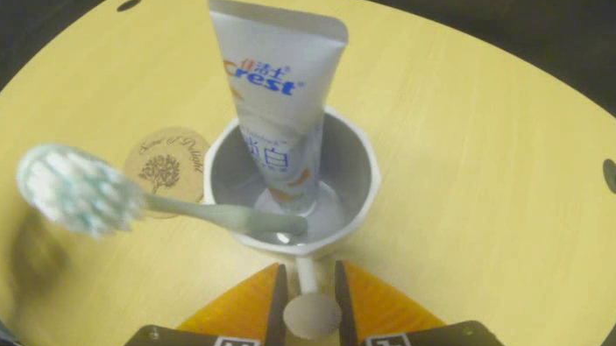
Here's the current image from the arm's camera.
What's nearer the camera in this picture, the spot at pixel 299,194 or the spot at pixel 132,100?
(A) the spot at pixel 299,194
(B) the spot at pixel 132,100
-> A
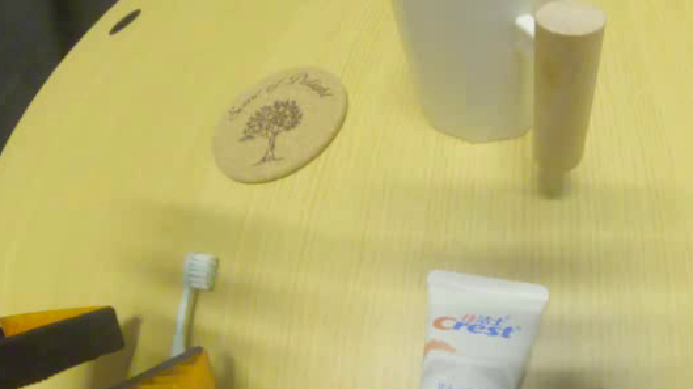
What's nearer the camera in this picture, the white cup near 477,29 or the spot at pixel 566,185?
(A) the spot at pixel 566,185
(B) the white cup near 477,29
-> B
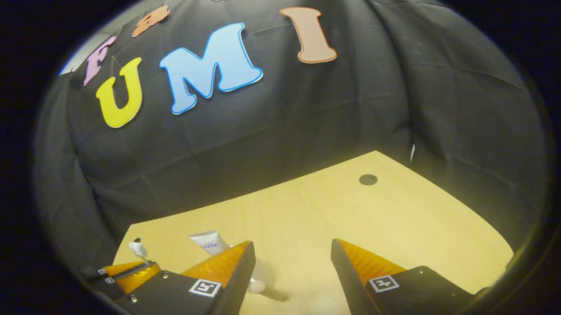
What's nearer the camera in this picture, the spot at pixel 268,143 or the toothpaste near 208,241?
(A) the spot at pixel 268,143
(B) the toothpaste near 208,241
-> B
